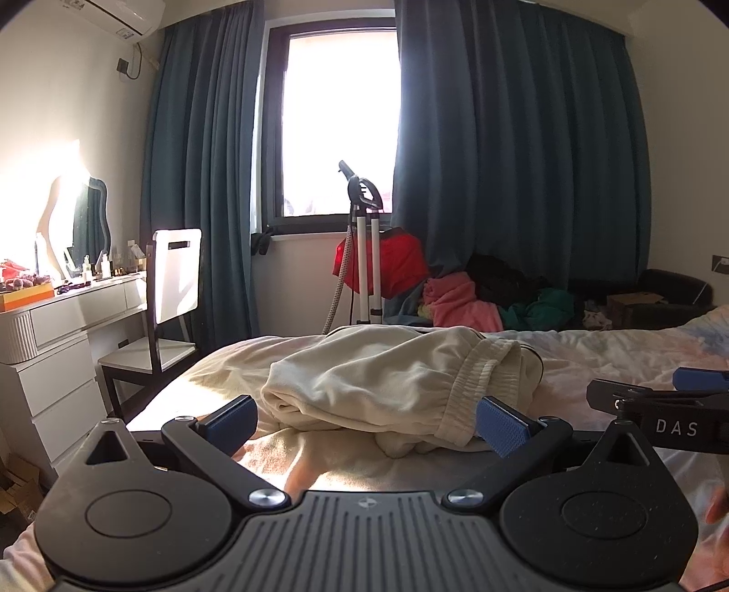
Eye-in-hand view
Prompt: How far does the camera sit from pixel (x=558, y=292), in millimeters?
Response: 1235 mm.

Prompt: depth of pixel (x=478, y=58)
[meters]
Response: 1.365 m.

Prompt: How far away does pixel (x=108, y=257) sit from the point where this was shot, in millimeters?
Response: 1337 mm.

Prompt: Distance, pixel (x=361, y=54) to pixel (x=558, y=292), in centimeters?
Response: 168.9 cm.

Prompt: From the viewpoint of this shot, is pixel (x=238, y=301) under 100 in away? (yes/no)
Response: Yes.

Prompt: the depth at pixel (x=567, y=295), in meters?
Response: 1.213 m.

